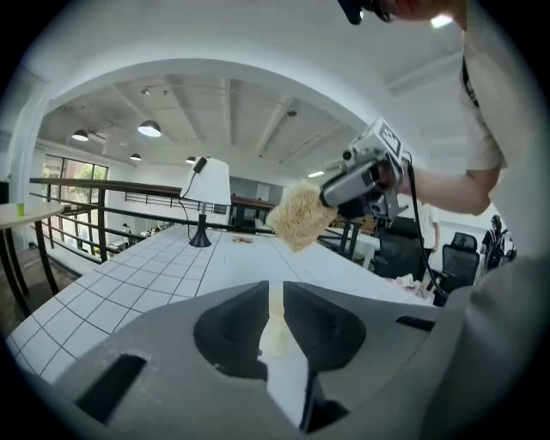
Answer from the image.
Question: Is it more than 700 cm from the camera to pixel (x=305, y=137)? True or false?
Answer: false

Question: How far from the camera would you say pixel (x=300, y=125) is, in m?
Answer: 3.592 m

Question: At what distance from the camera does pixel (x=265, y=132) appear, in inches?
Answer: 170.7 in

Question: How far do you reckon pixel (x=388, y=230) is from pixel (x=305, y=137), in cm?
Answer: 431.3 cm

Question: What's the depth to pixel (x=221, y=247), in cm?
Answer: 56.3 cm

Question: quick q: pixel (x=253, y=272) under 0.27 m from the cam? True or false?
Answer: false

